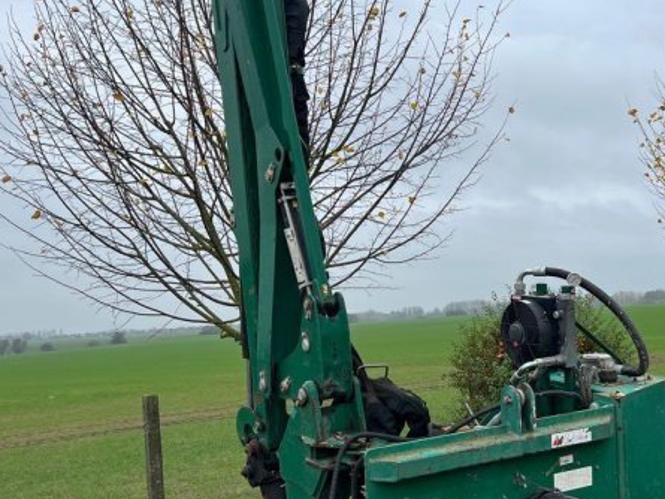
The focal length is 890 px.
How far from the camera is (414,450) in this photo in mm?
3722

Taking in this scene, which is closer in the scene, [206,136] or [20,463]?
[206,136]

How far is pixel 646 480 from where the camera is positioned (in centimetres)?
433

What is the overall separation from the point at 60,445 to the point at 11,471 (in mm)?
3955

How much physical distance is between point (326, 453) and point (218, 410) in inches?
992

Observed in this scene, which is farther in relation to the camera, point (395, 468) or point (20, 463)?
point (20, 463)

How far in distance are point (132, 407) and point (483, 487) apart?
31336mm

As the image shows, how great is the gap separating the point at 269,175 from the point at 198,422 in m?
22.1

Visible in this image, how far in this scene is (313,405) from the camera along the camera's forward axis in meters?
4.14

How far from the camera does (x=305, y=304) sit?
423 cm

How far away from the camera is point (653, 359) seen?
33.5 metres

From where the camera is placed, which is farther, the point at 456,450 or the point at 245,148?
the point at 245,148

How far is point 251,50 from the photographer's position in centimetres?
455

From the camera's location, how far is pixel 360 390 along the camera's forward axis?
4.24m

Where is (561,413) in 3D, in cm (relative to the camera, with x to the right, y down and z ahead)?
(123, 88, 463)

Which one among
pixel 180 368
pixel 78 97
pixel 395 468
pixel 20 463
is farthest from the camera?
pixel 180 368

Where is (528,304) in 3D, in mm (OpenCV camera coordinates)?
(1064, 296, 4739)

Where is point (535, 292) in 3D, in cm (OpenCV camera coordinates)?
(114, 24, 488)

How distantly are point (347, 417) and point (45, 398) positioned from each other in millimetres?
39531

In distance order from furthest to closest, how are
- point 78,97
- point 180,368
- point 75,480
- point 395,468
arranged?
point 180,368 > point 75,480 > point 78,97 > point 395,468

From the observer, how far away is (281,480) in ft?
15.6

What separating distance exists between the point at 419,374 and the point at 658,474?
101ft

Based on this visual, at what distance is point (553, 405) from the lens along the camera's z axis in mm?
4754
